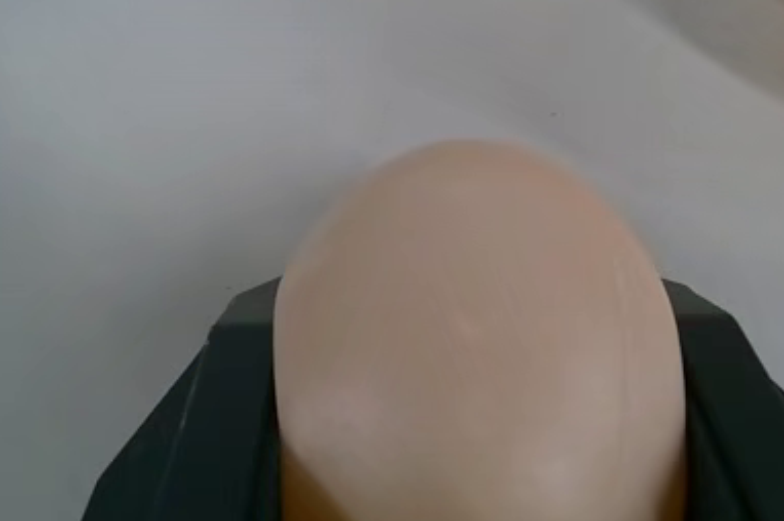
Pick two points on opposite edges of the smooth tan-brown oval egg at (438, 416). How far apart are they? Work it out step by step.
Actual size ≈ 3.3 cm
Edge pixels: (280, 426), (682, 403)
Size in pixels = √((682 - 280)² + (426 - 403)²) = 403 px
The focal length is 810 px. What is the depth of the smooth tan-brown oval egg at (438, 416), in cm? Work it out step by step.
Distance from the camera = focal length × actual size / size in pixels = 810 × 3.3 / 403 = 6.6 cm
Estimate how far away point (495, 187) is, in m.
0.07
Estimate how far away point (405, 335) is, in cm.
6.4
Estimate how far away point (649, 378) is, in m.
0.07
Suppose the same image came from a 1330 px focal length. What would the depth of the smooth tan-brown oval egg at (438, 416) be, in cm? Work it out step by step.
Distance from the camera = focal length × actual size / size in pixels = 1330 × 3.3 / 403 = 10.9 cm
